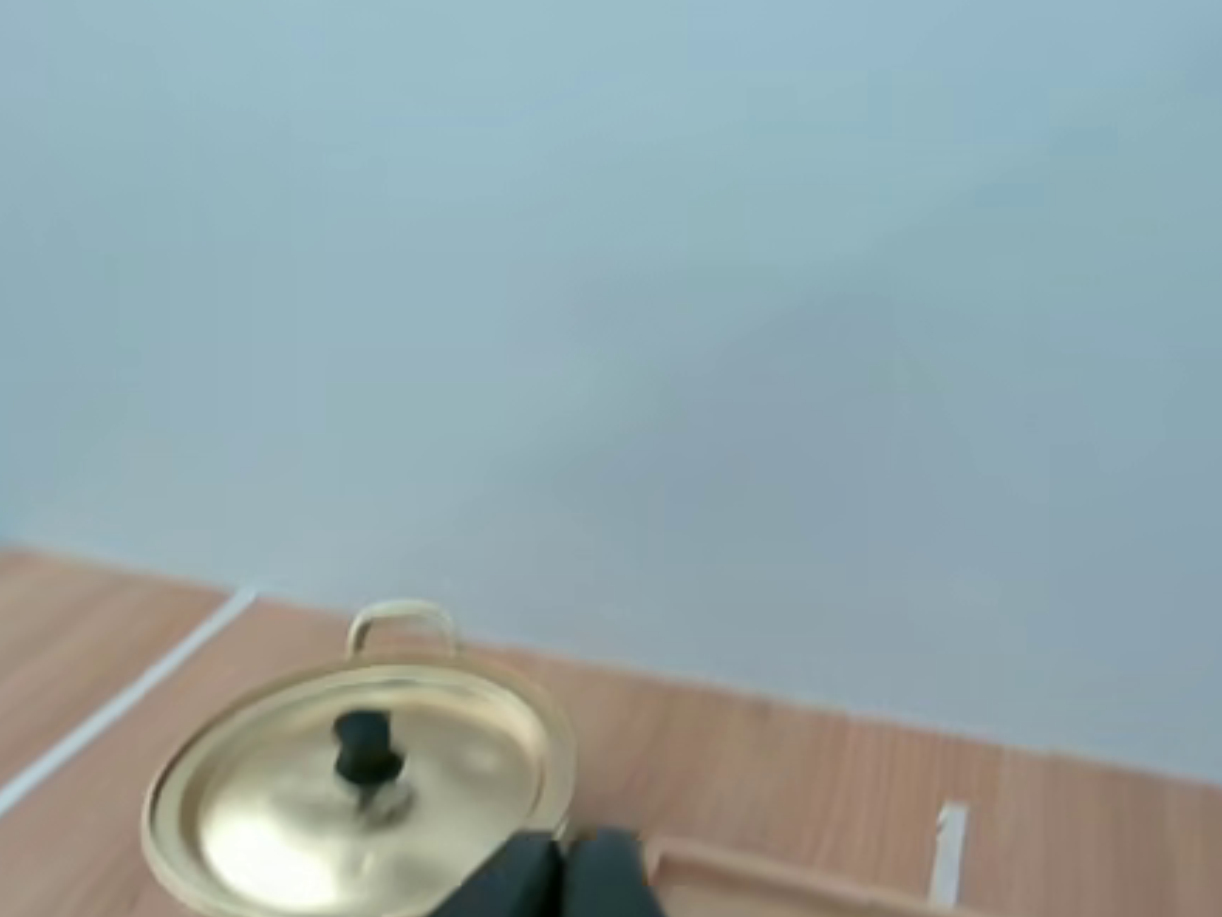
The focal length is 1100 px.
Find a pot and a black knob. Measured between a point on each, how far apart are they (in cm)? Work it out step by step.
Pot: at (326, 810), depth ≈ 42.4 cm
Black knob: at (369, 759), depth ≈ 42.9 cm
Gap in the image plane ≈ 2.4 cm
Depth gap = 42.9 − 42.4 = 0.5 cm
Distance = √(gap in the image plane² + depth gap²) = √(2.4² + 0.5²) = 2.5 cm
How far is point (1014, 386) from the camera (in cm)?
49.3
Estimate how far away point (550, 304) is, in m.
0.536
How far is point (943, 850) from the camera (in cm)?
51.9
